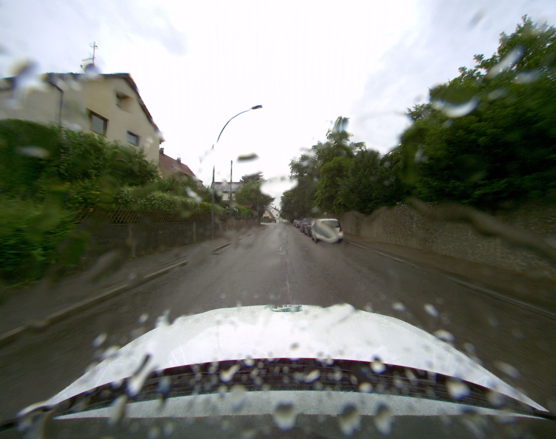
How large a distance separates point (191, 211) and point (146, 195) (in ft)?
15.4

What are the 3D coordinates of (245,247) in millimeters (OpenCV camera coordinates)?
(-1799, 1521, 12666)

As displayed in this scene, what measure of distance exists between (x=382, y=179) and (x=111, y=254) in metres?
14.7

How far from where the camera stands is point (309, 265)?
7.73 m

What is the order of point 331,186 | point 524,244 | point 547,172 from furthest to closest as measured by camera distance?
1. point 331,186
2. point 524,244
3. point 547,172

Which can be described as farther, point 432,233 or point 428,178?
point 432,233

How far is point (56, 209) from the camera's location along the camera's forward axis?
6176mm

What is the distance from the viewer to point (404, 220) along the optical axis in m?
12.3

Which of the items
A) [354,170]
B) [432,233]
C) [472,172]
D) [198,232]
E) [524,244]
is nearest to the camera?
[524,244]

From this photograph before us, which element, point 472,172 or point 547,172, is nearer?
point 547,172

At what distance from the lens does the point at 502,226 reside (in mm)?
6764

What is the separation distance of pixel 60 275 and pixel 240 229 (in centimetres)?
2368

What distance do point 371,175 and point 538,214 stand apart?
9790mm

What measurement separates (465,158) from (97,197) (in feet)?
36.7

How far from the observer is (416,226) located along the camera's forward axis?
1117cm

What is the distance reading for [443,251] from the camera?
30.2 feet

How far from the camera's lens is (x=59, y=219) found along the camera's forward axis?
602 centimetres

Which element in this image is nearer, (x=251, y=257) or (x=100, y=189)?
(x=100, y=189)

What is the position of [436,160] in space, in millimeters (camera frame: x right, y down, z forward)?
(5249, -1936, 7601)

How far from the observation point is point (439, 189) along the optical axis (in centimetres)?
759

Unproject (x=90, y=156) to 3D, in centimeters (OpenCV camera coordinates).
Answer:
(-610, -202, 753)

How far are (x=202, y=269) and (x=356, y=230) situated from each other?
16404mm

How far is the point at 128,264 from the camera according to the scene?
740cm
